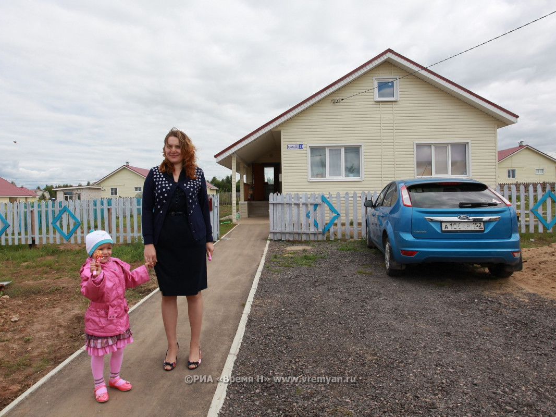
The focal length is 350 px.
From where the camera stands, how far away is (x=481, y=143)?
42.7 feet

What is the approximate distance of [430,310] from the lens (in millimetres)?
4309

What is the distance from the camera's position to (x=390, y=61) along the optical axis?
42.6ft

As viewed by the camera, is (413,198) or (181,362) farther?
(413,198)

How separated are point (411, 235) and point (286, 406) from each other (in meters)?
3.48

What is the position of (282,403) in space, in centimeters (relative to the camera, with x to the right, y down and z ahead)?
(3, 139, 253)

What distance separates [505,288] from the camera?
5.08 m

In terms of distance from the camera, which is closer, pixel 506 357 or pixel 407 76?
pixel 506 357

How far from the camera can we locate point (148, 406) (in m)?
2.60

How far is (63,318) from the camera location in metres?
4.72

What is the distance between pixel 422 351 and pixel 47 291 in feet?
19.7

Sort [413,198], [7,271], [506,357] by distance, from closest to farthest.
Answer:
[506,357] → [413,198] → [7,271]

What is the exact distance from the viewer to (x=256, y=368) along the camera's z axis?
3011mm

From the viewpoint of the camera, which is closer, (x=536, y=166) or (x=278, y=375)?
(x=278, y=375)

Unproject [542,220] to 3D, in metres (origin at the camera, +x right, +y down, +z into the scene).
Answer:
(7.55, 0.35, 10.15)

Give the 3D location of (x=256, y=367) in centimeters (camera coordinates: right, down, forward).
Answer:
(-18, 136, 303)

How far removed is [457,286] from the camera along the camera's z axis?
5.26 metres

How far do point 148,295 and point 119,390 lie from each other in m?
2.61

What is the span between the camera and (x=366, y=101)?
43.3ft

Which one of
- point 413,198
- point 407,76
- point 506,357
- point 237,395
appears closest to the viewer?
point 237,395

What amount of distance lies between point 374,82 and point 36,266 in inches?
476

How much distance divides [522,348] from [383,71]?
1185 cm

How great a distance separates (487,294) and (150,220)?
4.49 metres
